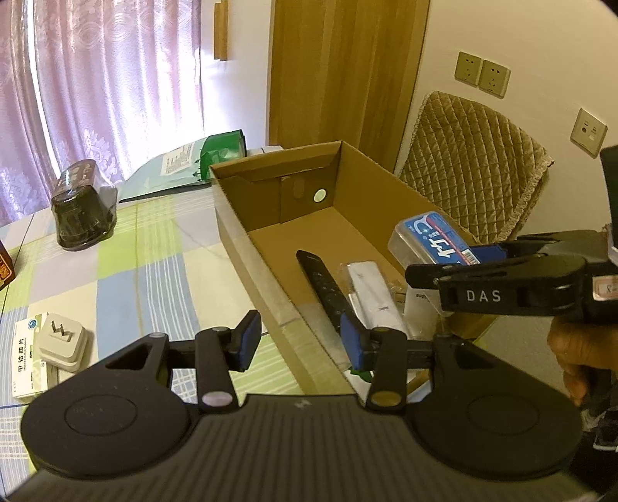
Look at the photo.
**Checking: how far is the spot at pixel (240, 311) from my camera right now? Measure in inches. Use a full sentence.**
The distance between the lens and the spot at pixel (240, 311) is 13.6 inches.

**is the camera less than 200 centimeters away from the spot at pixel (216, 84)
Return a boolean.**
True

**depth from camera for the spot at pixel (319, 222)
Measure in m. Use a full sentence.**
In camera coordinates, the spot at pixel (319, 222) has a depth of 0.477 meters.

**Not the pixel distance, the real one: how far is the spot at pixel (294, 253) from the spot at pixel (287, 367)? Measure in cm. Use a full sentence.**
The actual distance between the spot at pixel (294, 253) and the spot at pixel (287, 367) is close to 17.6 centimeters.

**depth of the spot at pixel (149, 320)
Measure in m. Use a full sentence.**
The camera is separated from the spot at pixel (149, 320) by 0.319 meters.

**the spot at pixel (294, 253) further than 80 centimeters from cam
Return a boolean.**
False

